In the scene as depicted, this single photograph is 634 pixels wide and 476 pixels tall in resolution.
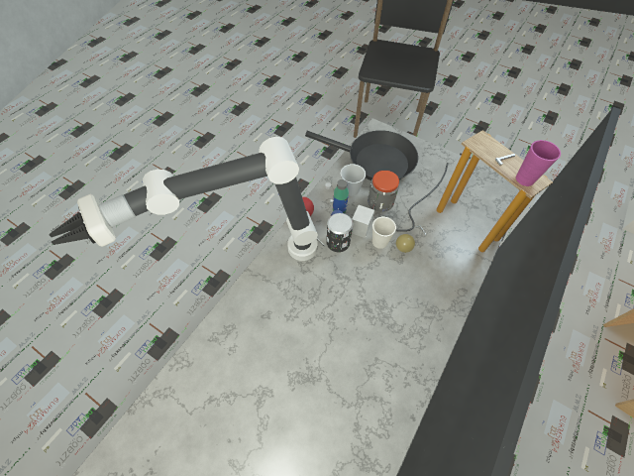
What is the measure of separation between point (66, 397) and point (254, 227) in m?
1.17

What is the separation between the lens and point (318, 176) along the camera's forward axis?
2.37 m

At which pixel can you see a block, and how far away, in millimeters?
(362, 220), 1131 millimeters

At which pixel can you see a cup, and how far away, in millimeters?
[537, 164], 862 millimeters

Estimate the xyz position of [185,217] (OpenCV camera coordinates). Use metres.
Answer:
(-0.762, -0.118, 2.188)

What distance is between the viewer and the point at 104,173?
93.07 inches

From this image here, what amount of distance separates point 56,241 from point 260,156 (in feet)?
1.47

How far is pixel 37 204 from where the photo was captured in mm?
2226

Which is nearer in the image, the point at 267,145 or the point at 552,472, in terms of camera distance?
the point at 267,145

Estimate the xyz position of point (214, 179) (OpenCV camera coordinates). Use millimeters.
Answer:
(-220, -124, 808)

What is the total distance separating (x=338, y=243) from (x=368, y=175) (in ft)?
1.11

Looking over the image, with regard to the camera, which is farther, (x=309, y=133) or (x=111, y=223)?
(x=309, y=133)

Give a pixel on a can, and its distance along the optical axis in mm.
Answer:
[339,232], 1065 mm

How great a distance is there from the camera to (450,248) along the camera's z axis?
1.17 metres

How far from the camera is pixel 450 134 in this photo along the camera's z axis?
258.5cm

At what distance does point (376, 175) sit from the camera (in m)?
1.18

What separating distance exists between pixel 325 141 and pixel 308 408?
86.5 centimetres

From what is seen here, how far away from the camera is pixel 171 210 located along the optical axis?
852mm

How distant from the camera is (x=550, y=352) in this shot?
179.3 centimetres

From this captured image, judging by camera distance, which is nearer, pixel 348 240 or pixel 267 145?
pixel 267 145
